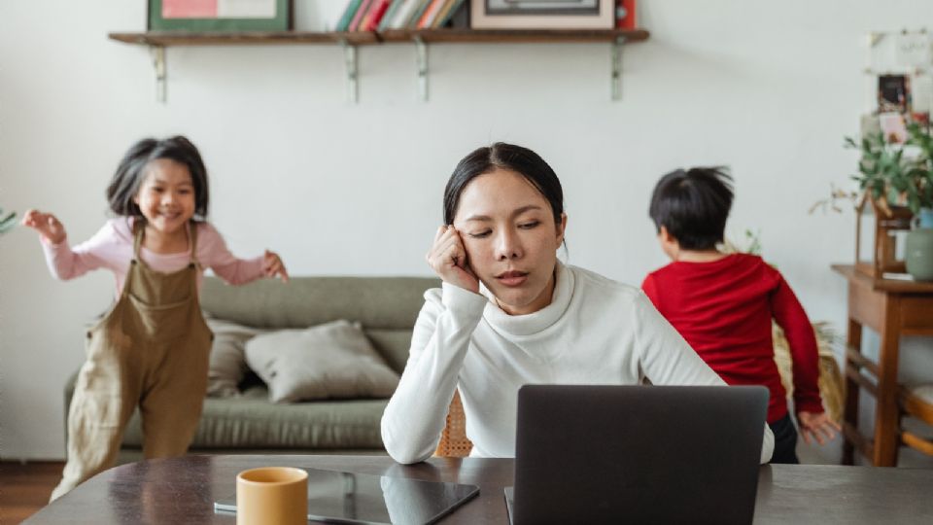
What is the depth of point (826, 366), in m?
3.252
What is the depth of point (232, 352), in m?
3.211
